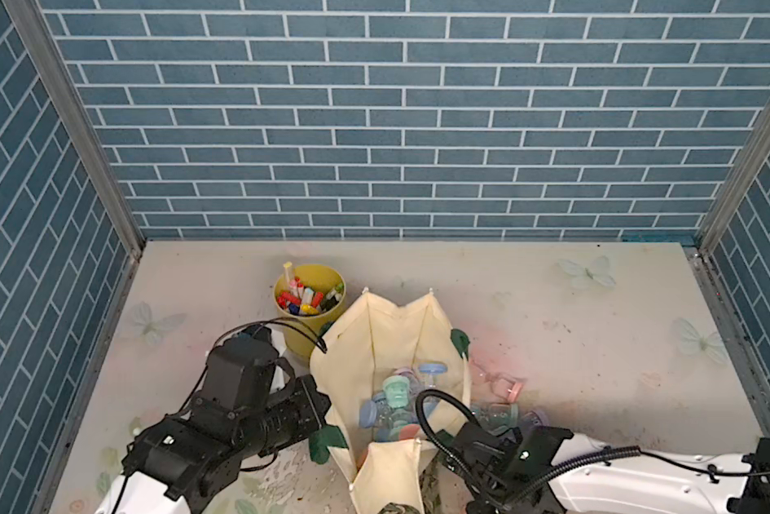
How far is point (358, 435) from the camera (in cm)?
92.0
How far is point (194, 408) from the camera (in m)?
0.581
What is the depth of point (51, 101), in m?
0.984
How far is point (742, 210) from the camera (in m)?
1.173
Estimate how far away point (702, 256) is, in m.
1.274
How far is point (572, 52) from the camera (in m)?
0.954
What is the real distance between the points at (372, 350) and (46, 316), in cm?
52.4
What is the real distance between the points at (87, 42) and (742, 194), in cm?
119.2
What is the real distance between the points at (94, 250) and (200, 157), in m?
0.264
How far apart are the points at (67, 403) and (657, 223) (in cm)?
117.9
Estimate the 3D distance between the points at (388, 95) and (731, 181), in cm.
67.7
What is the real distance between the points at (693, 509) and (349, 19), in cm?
79.8
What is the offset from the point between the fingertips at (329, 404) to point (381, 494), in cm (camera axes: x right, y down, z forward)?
6.8, 11.4, -0.8
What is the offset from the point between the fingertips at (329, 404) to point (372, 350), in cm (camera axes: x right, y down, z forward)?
4.8, -5.2, 19.3
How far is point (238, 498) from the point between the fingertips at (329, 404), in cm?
24.7
